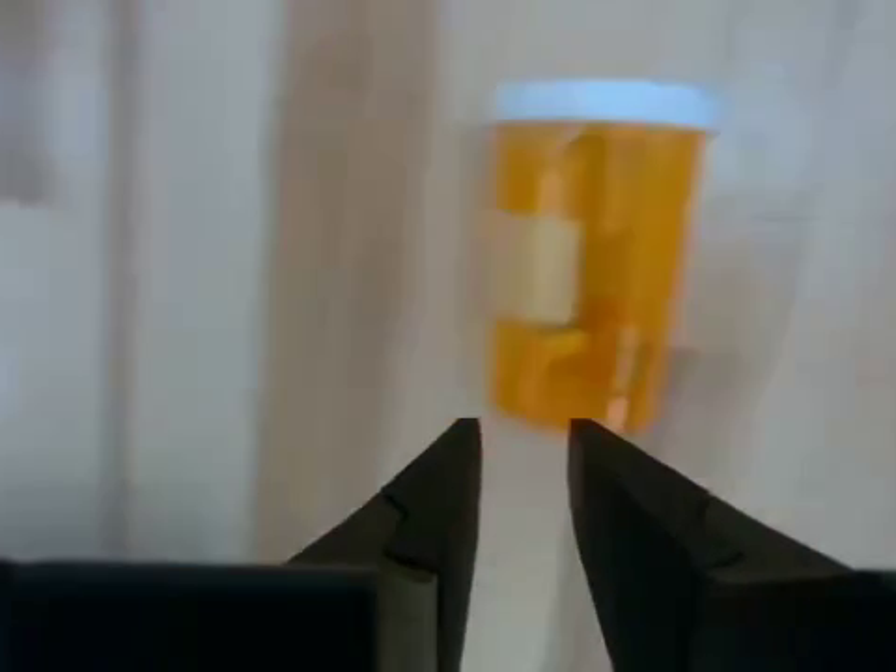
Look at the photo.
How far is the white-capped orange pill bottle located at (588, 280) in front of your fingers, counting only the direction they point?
1.3 in
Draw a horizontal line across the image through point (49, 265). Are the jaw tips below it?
yes
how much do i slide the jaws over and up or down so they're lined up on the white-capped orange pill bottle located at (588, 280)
right by 0.6 in / up by 0.8 in
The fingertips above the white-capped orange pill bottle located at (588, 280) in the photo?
no
